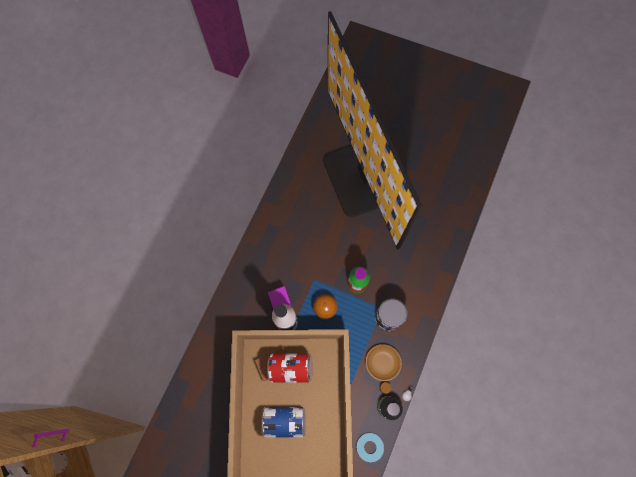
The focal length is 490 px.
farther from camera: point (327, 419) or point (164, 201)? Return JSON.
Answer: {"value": "point (164, 201)"}
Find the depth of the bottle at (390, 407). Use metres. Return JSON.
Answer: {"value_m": 1.21}
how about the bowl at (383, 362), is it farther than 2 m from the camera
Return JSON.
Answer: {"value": false}
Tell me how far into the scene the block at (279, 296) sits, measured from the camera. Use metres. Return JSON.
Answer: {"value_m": 1.36}
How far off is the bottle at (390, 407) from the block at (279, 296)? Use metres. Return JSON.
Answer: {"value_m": 0.41}
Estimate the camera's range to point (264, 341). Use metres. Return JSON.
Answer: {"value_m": 1.38}
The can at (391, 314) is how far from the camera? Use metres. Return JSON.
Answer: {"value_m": 1.29}
